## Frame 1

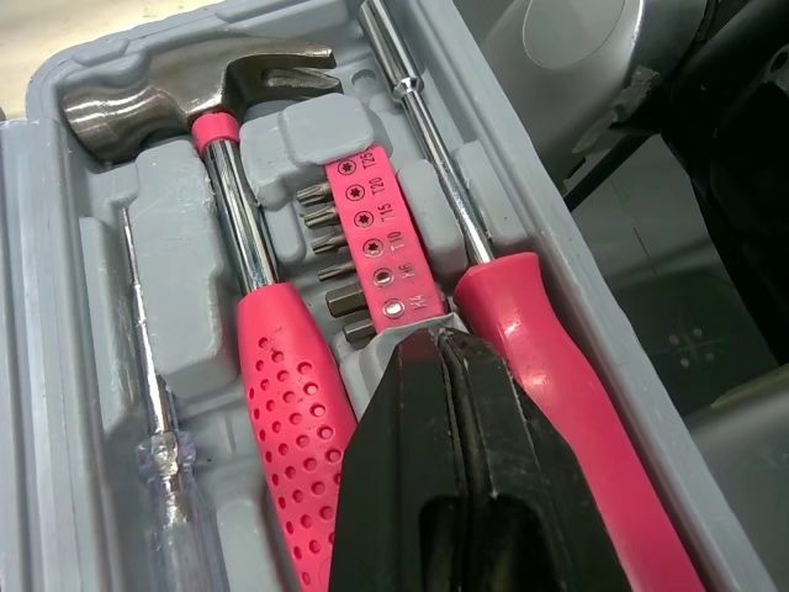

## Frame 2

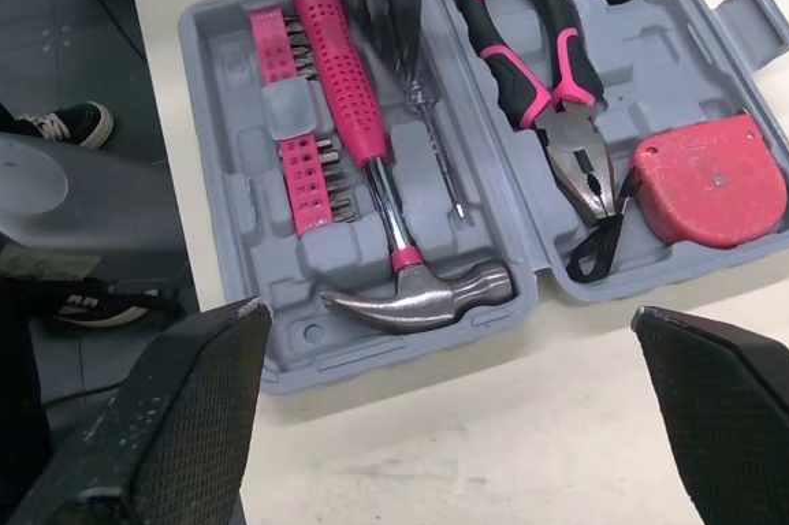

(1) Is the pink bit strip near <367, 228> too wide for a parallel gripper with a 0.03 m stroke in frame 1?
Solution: No
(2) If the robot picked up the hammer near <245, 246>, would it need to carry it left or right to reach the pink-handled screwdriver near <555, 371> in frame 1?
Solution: Right
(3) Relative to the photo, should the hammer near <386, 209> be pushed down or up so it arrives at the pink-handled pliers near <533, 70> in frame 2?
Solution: Up
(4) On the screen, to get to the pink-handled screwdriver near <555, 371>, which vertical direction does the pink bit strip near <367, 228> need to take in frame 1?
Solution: Down
